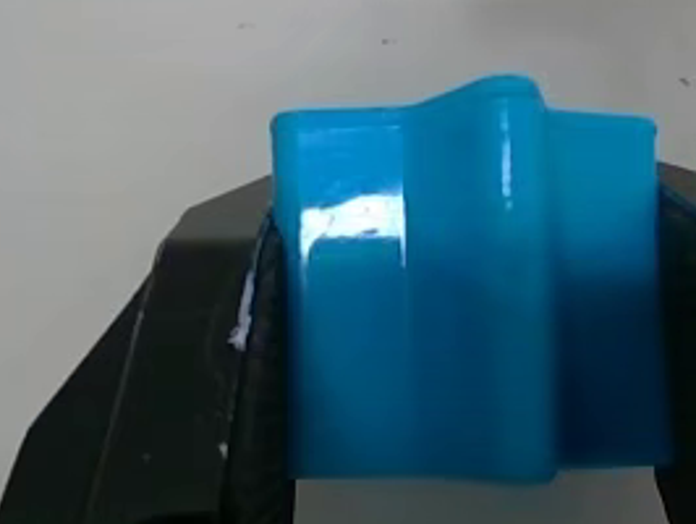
Work out how far the spot at pixel (430, 271) is from the camera's viewpoint. Tell me briefly.
Around 3.1 in.
Let me know the depth of the spot at pixel (613, 438). Tell me briefly.
3.1 in, roughly.
Depth of the spot at pixel (276, 32) from the viewer? Tell me briefly.
Estimated at 4.5 in.
Is the spot at pixel (671, 229) less than 2.1 in out from the lens? Write 1 for yes and 0 for no.
0
Distance of the spot at pixel (307, 286) from the lens? Tell me briefly.
About 3.2 in from the camera.
Estimate depth: the spot at pixel (511, 119). Tell me briefly.
It's 3.0 in away.
